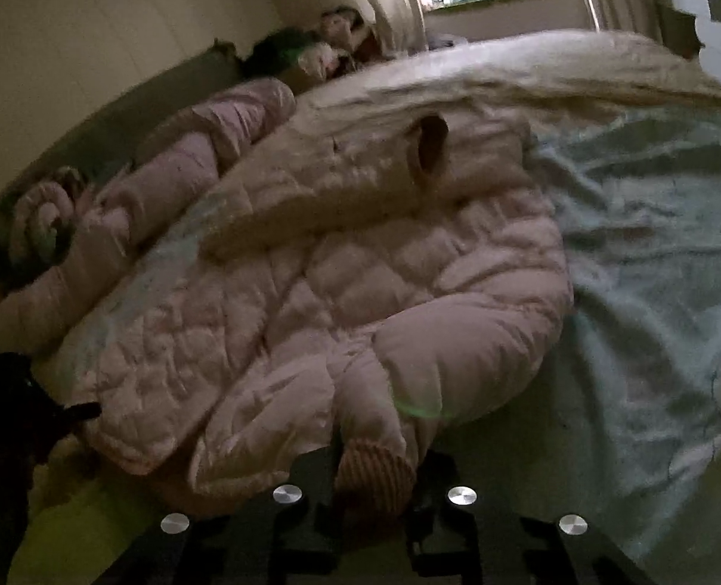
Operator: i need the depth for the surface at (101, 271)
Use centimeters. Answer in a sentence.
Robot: Along the camera's viewing axis, the surface at (101, 271) is 85.6 centimetres out.
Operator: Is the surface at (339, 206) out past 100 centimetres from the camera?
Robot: No.
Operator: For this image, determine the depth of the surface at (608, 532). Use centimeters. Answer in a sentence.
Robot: Relative to the camera, the surface at (608, 532) sits at a depth of 12.9 centimetres.
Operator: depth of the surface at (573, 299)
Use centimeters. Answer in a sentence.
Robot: The surface at (573, 299) appears at a camera distance of 25.1 centimetres.
